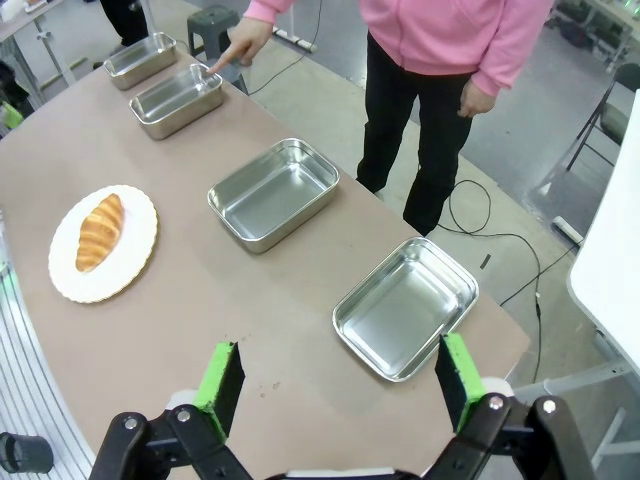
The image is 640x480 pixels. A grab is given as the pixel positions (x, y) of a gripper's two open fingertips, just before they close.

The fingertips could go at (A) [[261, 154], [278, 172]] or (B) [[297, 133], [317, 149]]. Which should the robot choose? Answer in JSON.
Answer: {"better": "A", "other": "misses"}

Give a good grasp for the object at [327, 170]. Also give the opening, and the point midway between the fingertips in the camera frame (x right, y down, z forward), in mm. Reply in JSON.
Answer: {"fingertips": [[213, 235], [234, 212]], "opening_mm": 49, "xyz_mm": [-147, -36, 538]}

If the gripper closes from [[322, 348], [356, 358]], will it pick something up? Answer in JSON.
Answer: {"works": false, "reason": "finger_hits_object"}

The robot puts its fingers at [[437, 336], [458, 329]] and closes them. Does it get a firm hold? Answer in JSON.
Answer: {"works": false, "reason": "slips"}

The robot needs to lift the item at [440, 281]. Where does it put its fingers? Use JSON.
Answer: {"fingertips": [[380, 247], [392, 290]]}

